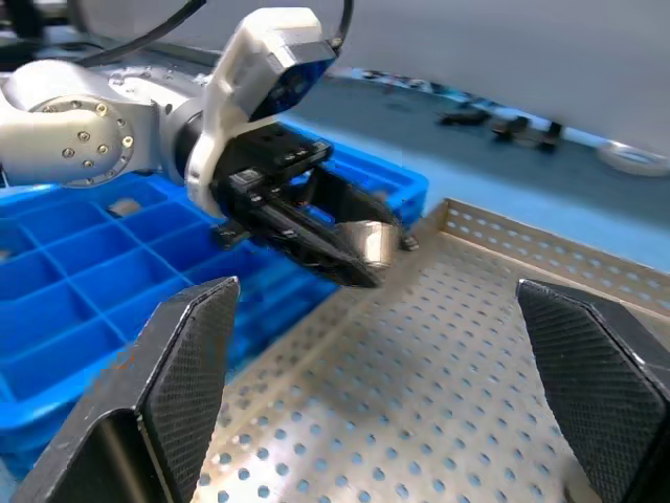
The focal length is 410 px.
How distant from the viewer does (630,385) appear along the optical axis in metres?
0.064

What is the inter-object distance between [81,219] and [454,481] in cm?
34.4

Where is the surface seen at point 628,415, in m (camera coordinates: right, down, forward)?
(0.048, 0.026, 0.064)

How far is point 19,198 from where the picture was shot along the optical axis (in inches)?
12.57

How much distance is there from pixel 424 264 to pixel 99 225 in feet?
0.900

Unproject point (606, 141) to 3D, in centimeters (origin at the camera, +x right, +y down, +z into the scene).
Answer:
(44.5, -17.6, 63.9)

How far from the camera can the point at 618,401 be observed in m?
0.066

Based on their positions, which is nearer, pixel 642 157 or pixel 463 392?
pixel 463 392

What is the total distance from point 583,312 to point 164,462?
0.078 metres

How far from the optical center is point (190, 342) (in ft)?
0.236

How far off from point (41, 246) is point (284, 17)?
25.4cm

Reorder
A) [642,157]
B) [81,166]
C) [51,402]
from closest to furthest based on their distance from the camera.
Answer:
[51,402] < [81,166] < [642,157]

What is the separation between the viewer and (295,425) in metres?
0.236

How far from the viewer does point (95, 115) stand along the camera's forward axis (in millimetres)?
216

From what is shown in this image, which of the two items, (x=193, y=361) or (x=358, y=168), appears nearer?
(x=193, y=361)

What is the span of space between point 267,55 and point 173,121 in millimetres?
87

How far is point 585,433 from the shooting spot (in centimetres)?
7.4

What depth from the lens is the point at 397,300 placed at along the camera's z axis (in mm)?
332

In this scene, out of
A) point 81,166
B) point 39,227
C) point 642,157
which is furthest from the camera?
point 642,157

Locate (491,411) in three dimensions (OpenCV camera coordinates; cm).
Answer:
(10.3, 9.9, 25.4)

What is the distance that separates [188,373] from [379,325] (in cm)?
24.7

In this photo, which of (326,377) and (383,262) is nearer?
(383,262)

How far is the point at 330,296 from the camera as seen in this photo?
31.2 centimetres
